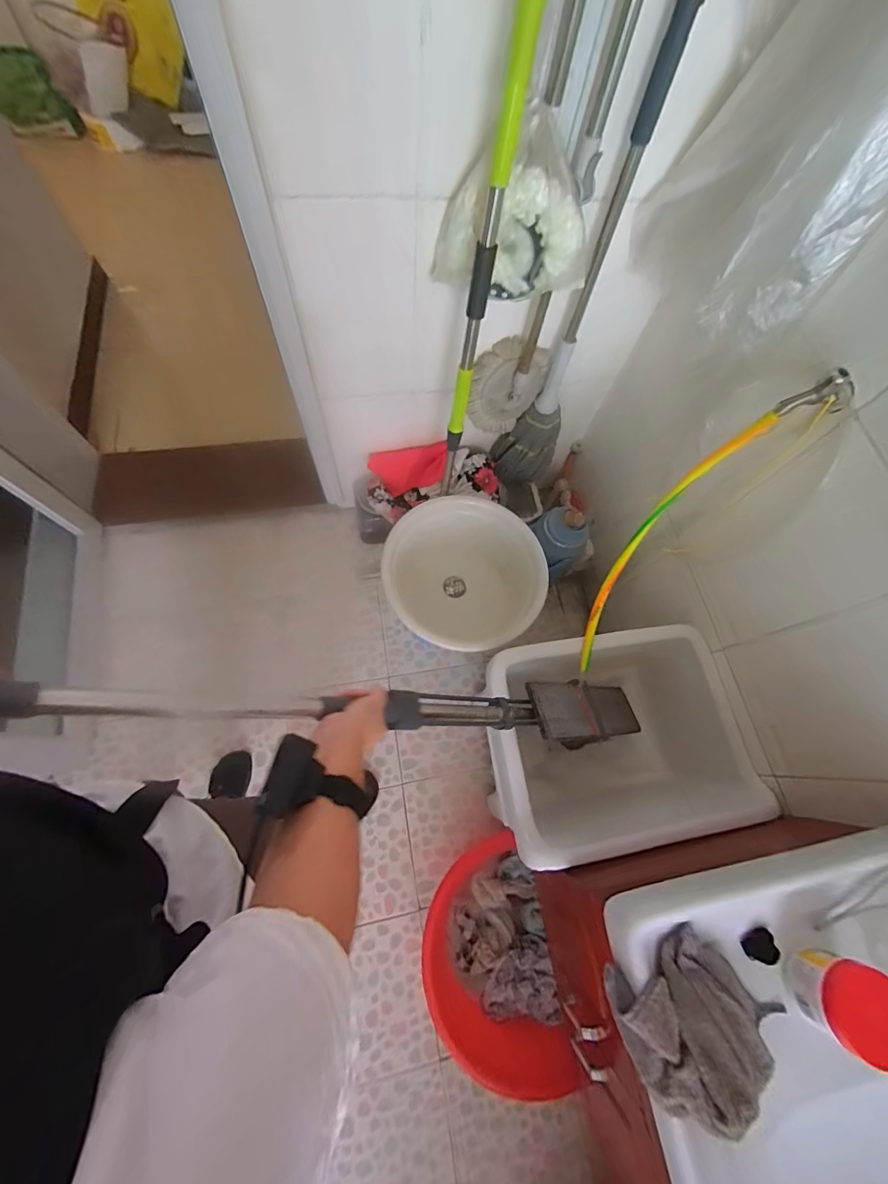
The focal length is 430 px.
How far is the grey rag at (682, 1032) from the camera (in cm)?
44.0
